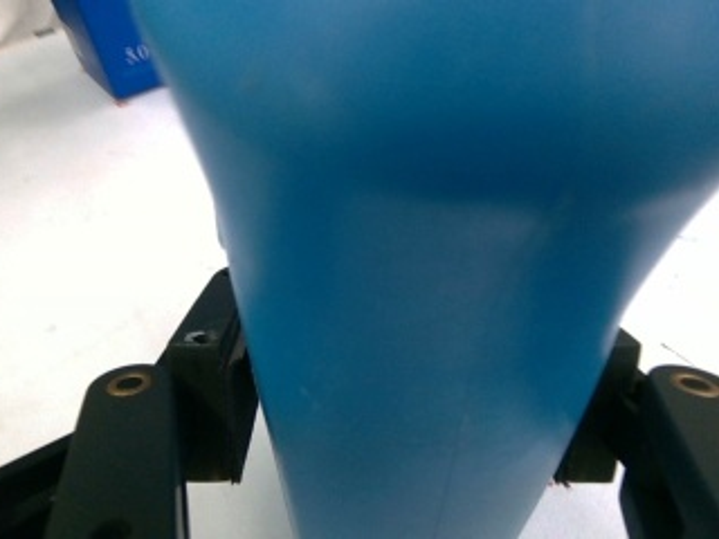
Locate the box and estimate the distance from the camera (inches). (113, 46), 14 in
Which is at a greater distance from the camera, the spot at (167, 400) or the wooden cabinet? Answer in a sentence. I don't see a wooden cabinet.
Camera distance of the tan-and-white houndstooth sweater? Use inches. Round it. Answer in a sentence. I'd need a view that shows the tan-and-white houndstooth sweater, and this one doesn't.
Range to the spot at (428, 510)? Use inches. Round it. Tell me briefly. Somewhere near 3 in.
